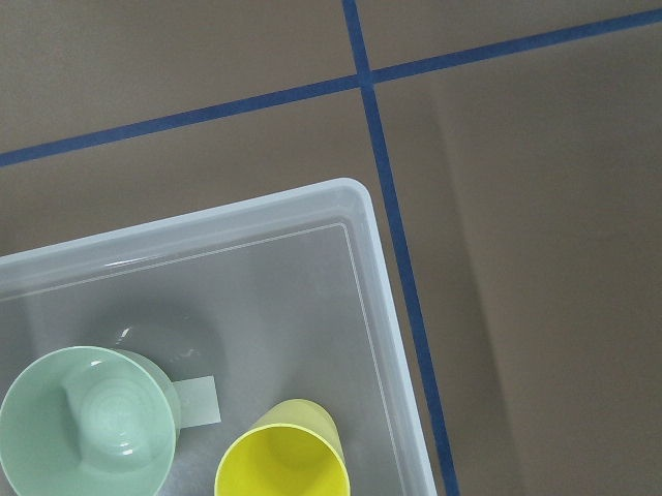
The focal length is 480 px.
Does the point at x=564, y=135 appear deeper in the image than the box at x=364, y=207? True or false? -> True.
Does the point at x=584, y=434 appear deeper in the image than the point at x=128, y=229? True or false? -> True.
Depth to the mint bowl at x=85, y=422, please. -> About 358 millimetres.
Tell me the distance from the viewpoint to the point at x=332, y=310. -> About 354 millimetres.
